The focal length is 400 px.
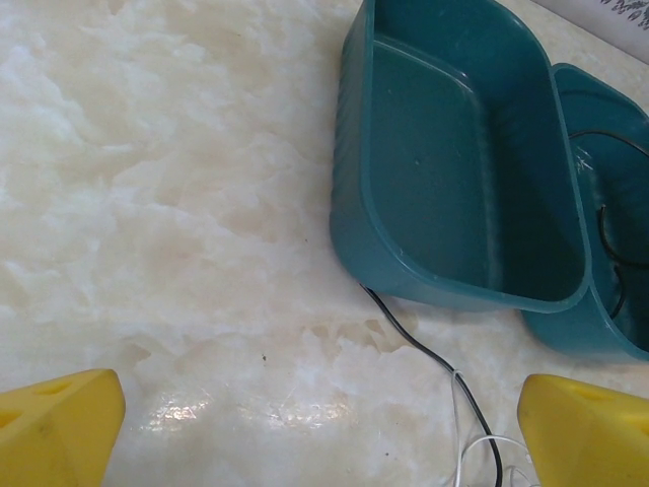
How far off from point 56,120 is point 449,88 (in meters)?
0.297

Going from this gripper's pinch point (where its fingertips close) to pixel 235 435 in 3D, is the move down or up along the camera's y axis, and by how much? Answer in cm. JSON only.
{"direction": "down", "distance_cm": 5.6}

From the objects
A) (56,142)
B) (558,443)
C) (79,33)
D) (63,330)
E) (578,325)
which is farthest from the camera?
(578,325)

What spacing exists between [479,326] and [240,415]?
0.177 metres

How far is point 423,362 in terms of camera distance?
25.0 cm

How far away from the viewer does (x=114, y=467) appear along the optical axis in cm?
16.6

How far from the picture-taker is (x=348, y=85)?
0.844ft

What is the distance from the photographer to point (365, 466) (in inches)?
8.37

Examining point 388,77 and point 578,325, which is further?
point 388,77

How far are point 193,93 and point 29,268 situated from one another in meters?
0.133

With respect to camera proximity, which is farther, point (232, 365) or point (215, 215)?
point (215, 215)

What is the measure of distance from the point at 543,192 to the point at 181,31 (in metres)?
0.268

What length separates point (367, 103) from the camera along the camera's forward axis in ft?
0.684

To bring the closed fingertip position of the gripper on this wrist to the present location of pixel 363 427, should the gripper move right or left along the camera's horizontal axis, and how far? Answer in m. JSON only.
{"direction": "right", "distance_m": 0.024}

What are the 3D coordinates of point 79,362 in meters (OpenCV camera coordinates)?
(-0.104, 0.051, 0.173)

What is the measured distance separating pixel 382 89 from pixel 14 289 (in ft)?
0.888

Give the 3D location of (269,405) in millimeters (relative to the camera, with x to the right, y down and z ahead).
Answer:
(-25, 80, 202)

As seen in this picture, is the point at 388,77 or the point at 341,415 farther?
the point at 388,77

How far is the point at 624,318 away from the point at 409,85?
27.8cm

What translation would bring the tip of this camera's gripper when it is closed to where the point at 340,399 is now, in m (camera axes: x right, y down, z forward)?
(0.012, 0.049, 0.125)

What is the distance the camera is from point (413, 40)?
0.330 meters

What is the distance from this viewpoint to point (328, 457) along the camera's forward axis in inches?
8.10

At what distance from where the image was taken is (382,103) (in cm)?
30.7

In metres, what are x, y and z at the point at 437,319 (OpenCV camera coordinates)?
(0.080, 0.048, 0.267)

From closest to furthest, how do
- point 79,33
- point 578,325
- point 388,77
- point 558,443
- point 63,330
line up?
point 558,443, point 63,330, point 79,33, point 578,325, point 388,77

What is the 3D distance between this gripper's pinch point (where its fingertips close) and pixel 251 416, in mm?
119

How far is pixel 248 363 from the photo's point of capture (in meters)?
0.204
